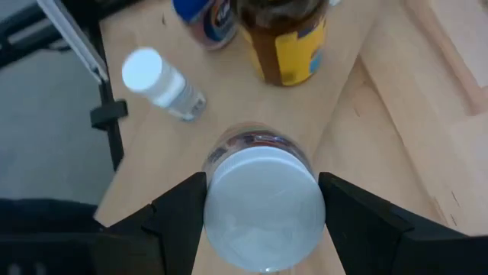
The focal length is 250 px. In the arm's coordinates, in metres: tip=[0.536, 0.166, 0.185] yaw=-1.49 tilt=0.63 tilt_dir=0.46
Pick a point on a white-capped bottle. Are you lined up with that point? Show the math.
White-capped bottle: pixel (263, 194)
Where the gripper would land, going straight down: (266, 181)
Gap right in the image ≈ 0.001 m
Gap up in the image ≈ -0.005 m
Image right, in the arm's axes = (cos(yaw), sin(yaw)) = (cos(-1.49), sin(-1.49)) = (0.081, -0.997)
Image up, in the arm's axes = (-sin(yaw), cos(yaw)) = (0.997, 0.081)
Move = gap right × image right + gap up × image up = 0.001 × (0.081, -0.997) + (-0.005) × (0.997, 0.081) = (-0.005, -0.001) m
Target = tip + move = (0.536, 0.166) + (-0.005, -0.001) = (0.531, 0.165) m
Length of the move = √((-0.005)² + (-0.001)²) = 0.005 m
Lined up (within 0.02 m)? 0.005 < 0.02, so yes
